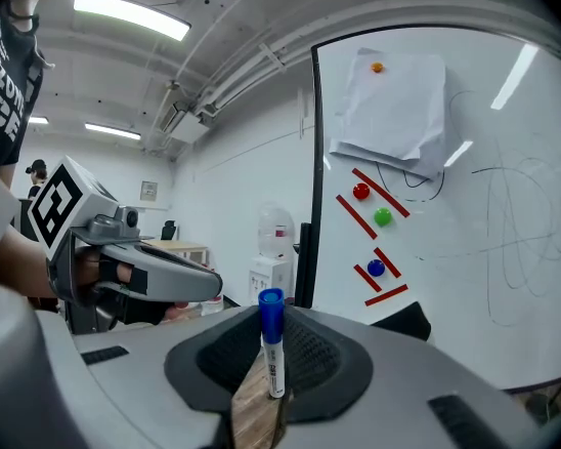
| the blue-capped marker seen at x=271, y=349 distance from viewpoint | 11 cm |
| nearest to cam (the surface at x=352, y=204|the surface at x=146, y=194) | The surface at x=352, y=204 |
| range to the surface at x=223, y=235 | 216 cm |
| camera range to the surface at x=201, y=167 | 280 cm |
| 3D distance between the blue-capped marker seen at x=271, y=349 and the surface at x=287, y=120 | 194 cm |
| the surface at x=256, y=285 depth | 134 cm |
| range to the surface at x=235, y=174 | 205 cm |
